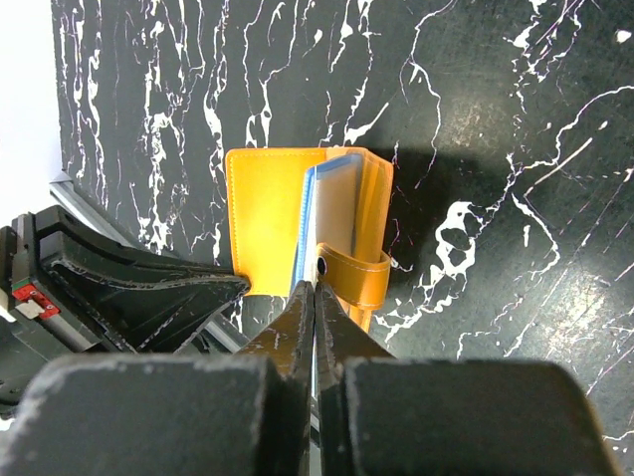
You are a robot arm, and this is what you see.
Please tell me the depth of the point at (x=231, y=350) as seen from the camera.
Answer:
Approx. 38.3 centimetres
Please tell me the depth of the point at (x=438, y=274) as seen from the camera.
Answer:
Approx. 22.5 centimetres
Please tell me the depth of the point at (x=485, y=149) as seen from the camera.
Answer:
Approx. 19.3 centimetres
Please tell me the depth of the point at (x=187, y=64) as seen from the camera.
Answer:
Approx. 32.5 centimetres
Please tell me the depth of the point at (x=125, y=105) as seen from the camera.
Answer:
Approx. 40.3 centimetres
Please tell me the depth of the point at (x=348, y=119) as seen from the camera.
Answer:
Approx. 23.9 centimetres
